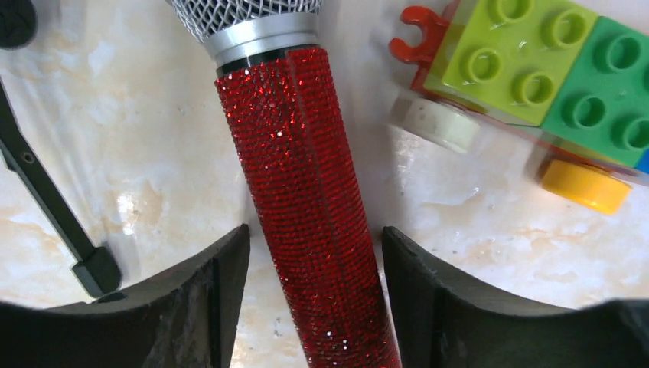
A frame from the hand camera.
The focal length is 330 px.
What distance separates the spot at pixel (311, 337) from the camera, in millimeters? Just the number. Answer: 117
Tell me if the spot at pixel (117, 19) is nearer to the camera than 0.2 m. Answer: Yes.
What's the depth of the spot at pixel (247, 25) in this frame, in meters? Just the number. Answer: 0.091
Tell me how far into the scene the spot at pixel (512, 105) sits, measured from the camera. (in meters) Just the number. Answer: 0.093
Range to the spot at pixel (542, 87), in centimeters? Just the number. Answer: 9.1
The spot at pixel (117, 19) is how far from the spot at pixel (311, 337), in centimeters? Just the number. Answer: 14.5
